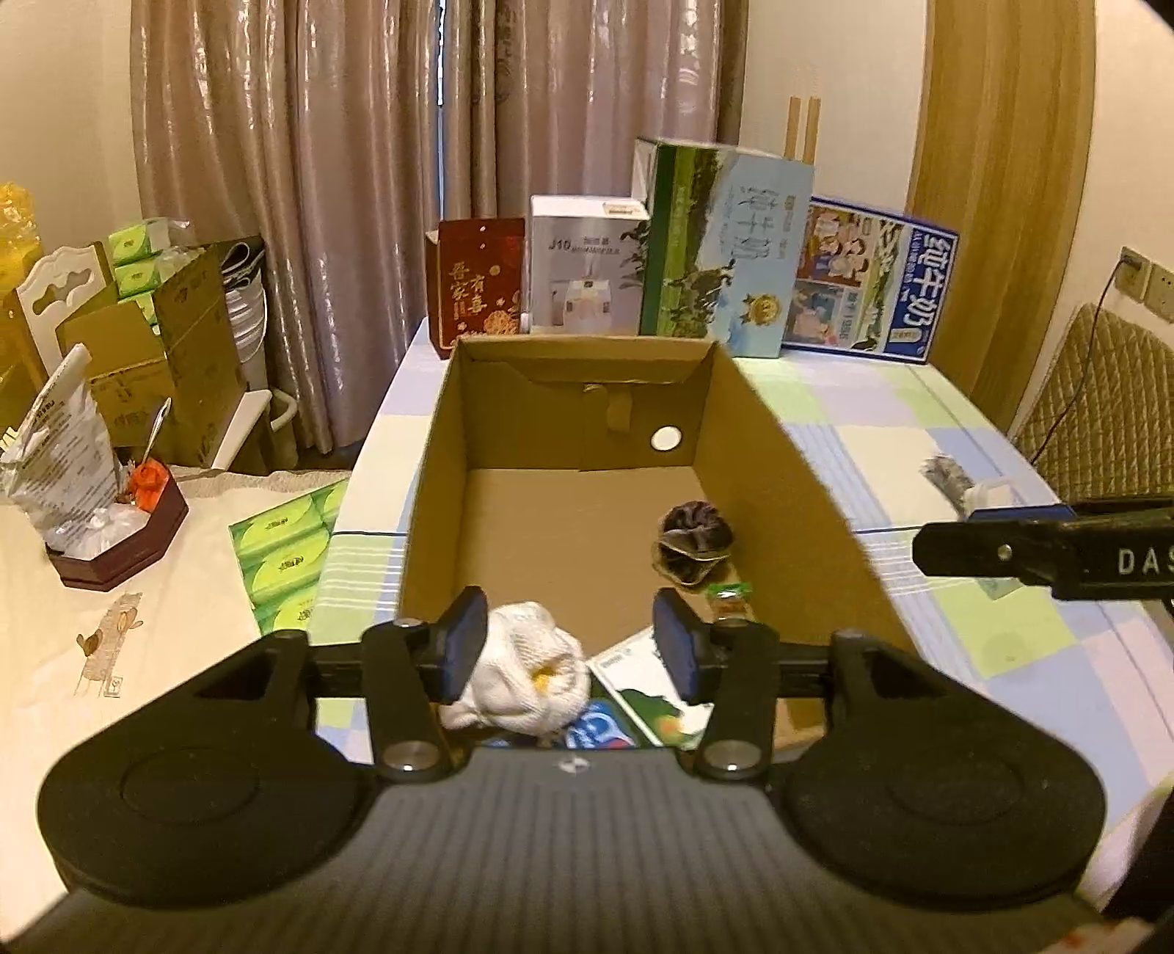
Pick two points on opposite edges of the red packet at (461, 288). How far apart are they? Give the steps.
Physical size ≈ 11.1 cm
Edges: (428, 289), (521, 287)
Apparent size = √((521 - 428)² + (289 - 287)²) = 93 px
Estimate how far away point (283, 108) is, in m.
1.116
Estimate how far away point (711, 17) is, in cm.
110.1
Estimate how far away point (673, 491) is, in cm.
47.4
